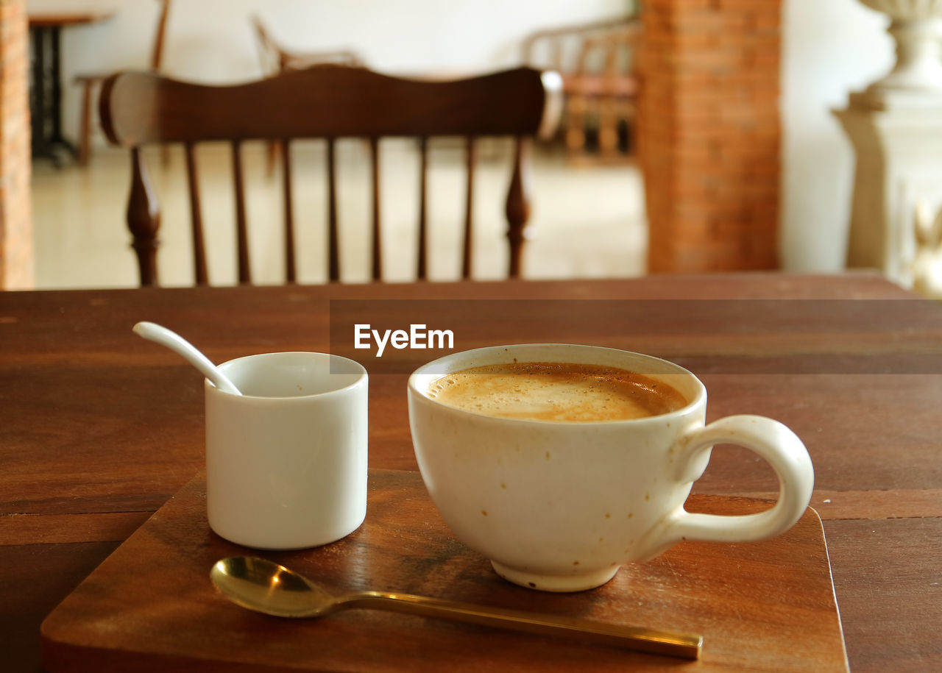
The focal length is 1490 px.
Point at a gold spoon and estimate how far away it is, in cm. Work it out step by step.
Pixel: (315, 602)
Edges: (209, 575), (699, 646)
Size in the image = √((699 - 209)² + (646 - 575)²) = 495 px
Actual size ≈ 16.8 cm
Depth = focal length · actual size / size in the image = 1490 · 16.8 / 495 = 50.6 cm
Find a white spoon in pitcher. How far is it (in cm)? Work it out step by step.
Pixel: (185, 353)
Edges: (140, 322), (241, 393)
Size in the image = √((241 - 140)² + (393 - 322)²) = 123 px
Actual size ≈ 4.5 cm
Depth = focal length · actual size / size in the image = 1490 · 4.5 / 123 = 54.5 cm
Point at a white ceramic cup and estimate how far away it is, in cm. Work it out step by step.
Pixel: (589, 474)
Edges: (419, 466), (812, 485)
Size in the image = √((812 - 419)² + (485 - 466)²) = 393 px
Actual size ≈ 13.2 cm
Depth = focal length · actual size / size in the image = 1490 · 13.2 / 393 = 50.0 cm
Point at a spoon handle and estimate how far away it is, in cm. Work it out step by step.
Pixel: (534, 622)
Edges: (342, 596), (700, 645)
Size in the image = √((700 - 342)² + (645 - 596)²) = 361 px
Actual size ≈ 12.0 cm
Depth = focal length · actual size / size in the image = 1490 · 12.0 / 361 = 49.5 cm
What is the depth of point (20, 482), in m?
0.625
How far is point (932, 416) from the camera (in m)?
0.726
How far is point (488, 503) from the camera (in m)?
0.506
